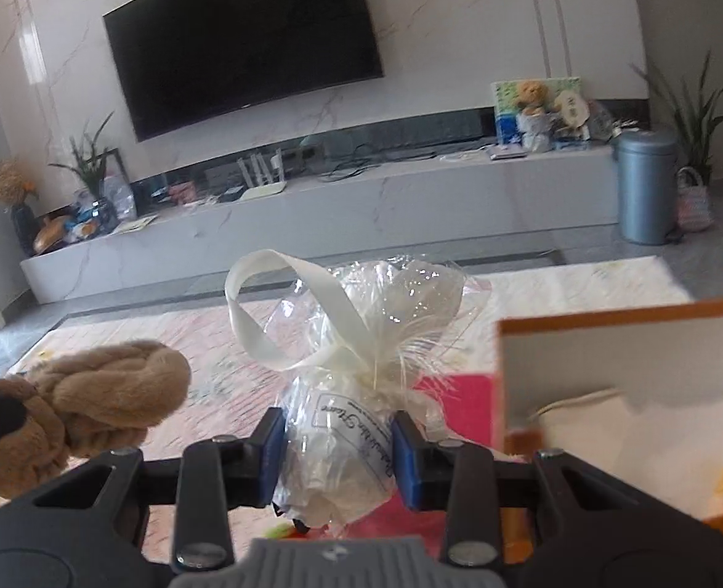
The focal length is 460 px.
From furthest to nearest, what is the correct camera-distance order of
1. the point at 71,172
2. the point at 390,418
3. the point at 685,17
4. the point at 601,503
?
the point at 71,172 > the point at 685,17 > the point at 390,418 > the point at 601,503

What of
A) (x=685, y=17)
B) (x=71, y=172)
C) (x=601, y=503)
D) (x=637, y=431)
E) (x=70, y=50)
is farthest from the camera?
(x=71, y=172)

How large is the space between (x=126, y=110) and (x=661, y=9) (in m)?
2.544

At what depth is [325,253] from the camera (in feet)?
6.328

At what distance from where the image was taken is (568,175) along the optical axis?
5.362ft

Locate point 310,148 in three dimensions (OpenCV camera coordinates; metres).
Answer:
(-0.224, -0.647, 1.974)

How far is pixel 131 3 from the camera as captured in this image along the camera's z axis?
1.590m

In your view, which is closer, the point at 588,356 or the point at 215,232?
the point at 588,356

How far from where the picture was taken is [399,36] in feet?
5.510

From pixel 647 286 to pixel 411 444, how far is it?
603mm

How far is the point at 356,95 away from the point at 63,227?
168.3 cm

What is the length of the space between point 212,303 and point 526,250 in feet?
4.067

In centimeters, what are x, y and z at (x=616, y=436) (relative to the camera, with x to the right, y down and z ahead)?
(23.3, 12.6, 35.9)

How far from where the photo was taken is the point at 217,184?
209.0cm

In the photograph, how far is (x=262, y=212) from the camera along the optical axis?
1.872 m

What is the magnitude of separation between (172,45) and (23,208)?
1.354 metres

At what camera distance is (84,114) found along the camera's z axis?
6.453 ft

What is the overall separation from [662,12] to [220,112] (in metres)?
2.022

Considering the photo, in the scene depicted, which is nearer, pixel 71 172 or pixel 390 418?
pixel 390 418

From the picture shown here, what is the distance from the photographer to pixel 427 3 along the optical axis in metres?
1.592

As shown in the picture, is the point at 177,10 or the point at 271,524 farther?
the point at 177,10

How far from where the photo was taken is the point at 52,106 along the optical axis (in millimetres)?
1958

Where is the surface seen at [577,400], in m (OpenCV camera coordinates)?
(0.198, 0.095, 0.382)
